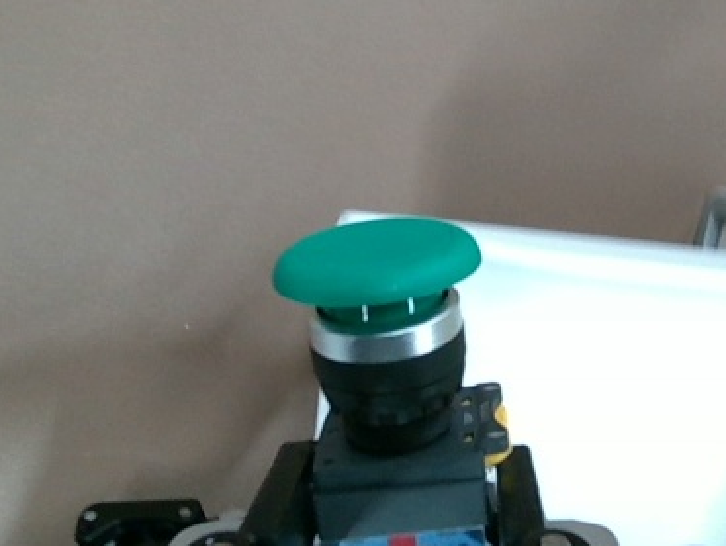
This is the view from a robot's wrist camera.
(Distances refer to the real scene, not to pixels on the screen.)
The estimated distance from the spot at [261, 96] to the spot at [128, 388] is 18.3 centimeters.
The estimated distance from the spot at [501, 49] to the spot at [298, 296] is 29.5 centimeters.
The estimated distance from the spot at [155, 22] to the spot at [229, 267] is 13.4 centimeters.
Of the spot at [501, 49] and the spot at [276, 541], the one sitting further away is the spot at [501, 49].
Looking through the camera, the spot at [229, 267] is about 42.9 centimeters away.
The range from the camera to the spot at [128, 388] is 45.2 centimeters.
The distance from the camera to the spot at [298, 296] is 13.5 centimeters.
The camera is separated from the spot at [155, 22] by 39.1 centimeters.
